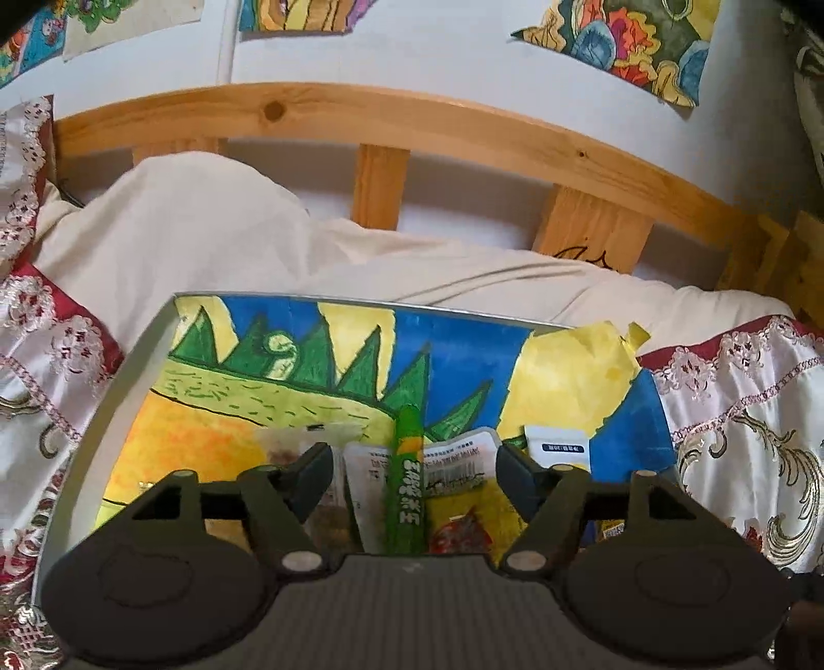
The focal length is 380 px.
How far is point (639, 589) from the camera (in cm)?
4.6
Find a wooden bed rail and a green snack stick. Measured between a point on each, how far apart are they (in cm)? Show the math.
Wooden bed rail: at (605, 196), depth ≈ 31.8 cm
Green snack stick: at (405, 487), depth ≈ 17.7 cm
Offset in the image plane ≈ 29.3 cm
Depth offset = 31.8 - 17.7 = 14.1 cm
Straight-line distance = sqrt(offset in the image plane^2 + depth offset^2) = sqrt(29.3^2 + 14.1^2) = 32.5 cm
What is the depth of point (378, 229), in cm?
32.8
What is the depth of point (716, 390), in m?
0.251
